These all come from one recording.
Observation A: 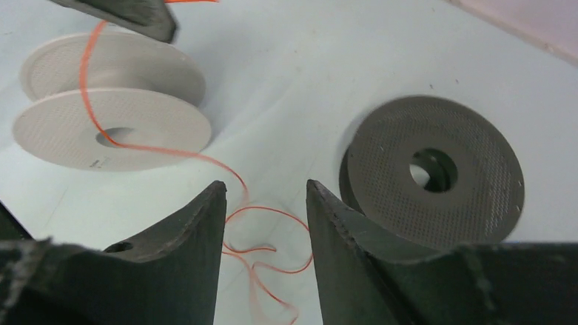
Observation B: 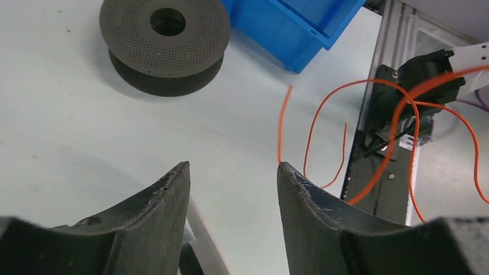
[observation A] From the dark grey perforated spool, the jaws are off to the left as seen in the photo.
